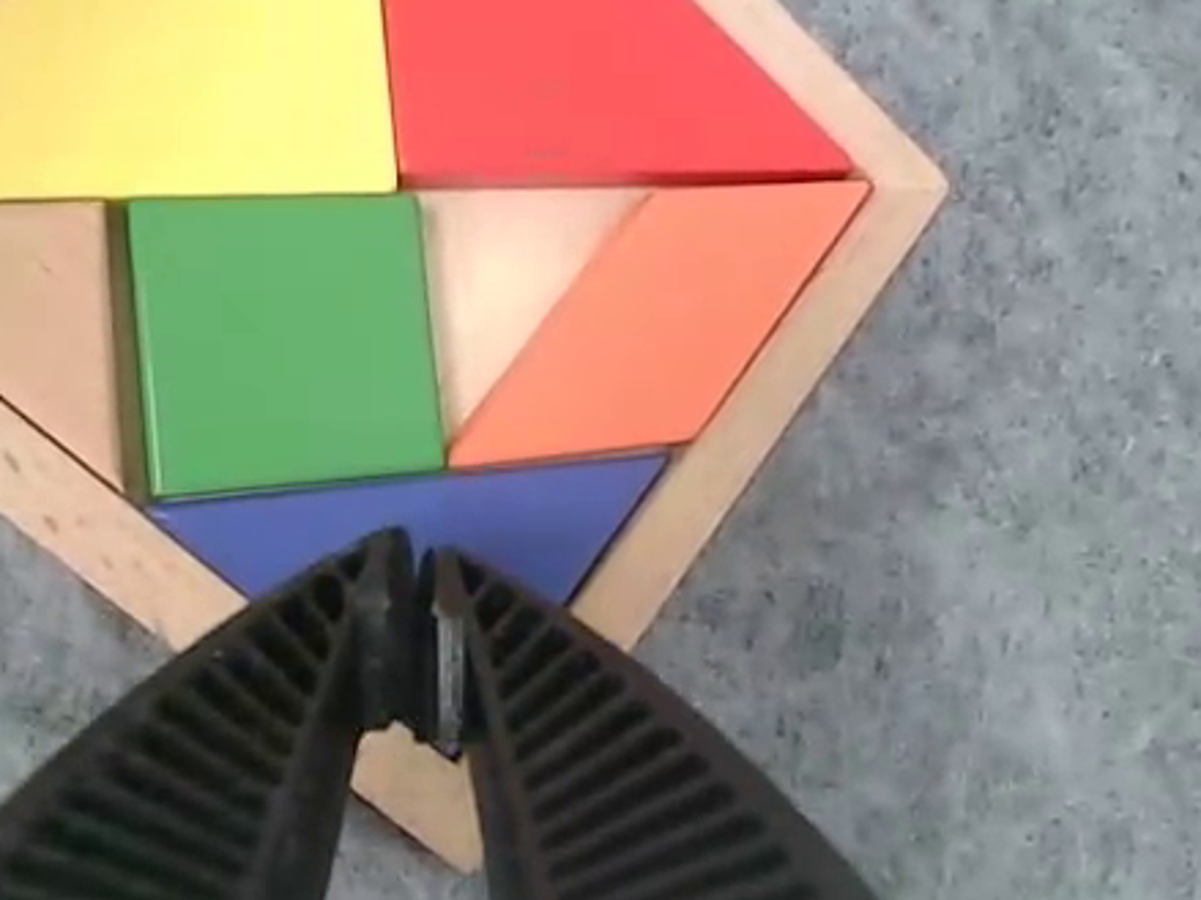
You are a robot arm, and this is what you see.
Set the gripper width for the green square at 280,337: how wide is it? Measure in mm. Somewhere near 36 mm.
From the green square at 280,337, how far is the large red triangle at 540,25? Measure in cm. They're about 5.6 cm apart.
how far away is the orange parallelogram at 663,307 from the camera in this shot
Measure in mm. Depth: 169 mm.
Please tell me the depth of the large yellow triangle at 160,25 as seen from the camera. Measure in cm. That's 15.2 cm.
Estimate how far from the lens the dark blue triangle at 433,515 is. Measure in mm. Approximately 156 mm.
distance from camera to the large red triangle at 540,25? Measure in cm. Maybe 16.8 cm.
